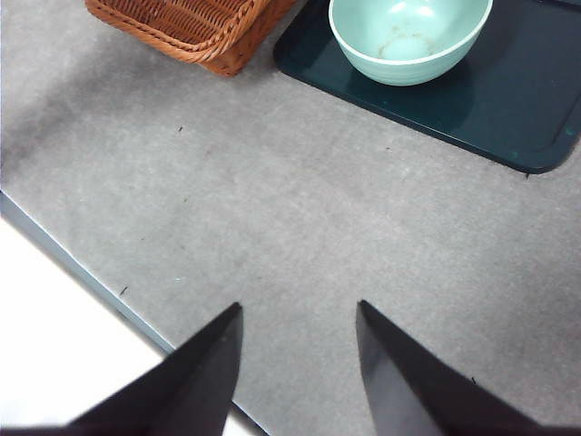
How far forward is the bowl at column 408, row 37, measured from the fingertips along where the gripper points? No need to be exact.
Estimated 12 in.
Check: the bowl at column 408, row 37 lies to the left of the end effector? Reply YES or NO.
NO
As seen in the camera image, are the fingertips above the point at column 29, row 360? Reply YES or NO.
YES.
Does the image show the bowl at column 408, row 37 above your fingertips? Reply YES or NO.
YES.
